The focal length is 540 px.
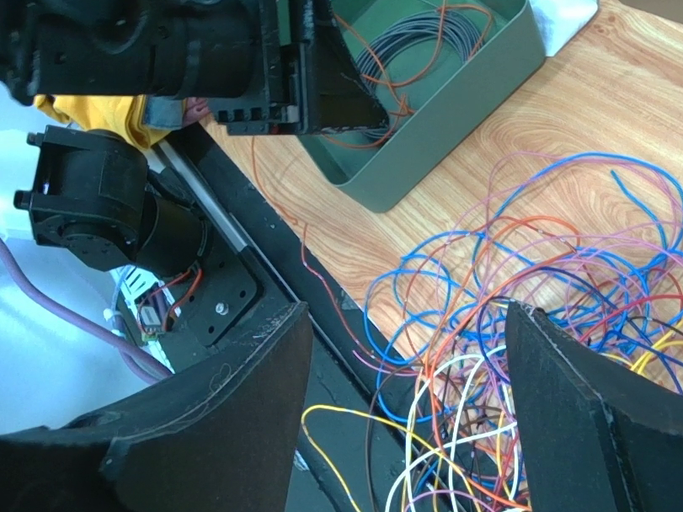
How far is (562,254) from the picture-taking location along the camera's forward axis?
0.34 metres

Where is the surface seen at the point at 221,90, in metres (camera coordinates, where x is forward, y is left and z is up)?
(0.312, 0.066, 0.092)

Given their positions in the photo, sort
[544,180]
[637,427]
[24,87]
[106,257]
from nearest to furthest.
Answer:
[637,427] → [24,87] → [544,180] → [106,257]

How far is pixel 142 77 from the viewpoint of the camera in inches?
11.06

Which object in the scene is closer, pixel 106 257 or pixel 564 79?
pixel 564 79

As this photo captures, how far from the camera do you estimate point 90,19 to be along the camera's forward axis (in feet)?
0.79

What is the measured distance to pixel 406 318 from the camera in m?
0.38

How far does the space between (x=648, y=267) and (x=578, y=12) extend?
0.20 metres

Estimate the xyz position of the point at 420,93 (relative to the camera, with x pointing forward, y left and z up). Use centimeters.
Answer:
(44.0, -6.6, 13.3)

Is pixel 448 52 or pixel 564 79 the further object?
pixel 448 52

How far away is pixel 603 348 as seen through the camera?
0.30 m

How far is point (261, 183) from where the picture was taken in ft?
1.67

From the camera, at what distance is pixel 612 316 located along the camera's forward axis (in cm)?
30.4

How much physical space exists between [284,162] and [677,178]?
1.054ft

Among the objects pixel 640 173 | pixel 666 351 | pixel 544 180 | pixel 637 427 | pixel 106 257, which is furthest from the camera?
pixel 106 257

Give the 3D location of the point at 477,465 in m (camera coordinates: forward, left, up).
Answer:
(0.327, -0.085, -0.129)

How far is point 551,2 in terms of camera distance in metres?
0.38

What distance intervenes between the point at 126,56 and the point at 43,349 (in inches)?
16.75

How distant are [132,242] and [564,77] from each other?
1.122ft

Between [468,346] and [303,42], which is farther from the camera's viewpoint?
[468,346]

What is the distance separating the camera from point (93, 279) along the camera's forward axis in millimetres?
591

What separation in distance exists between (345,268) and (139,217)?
0.16 metres

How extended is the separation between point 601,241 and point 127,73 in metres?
0.28
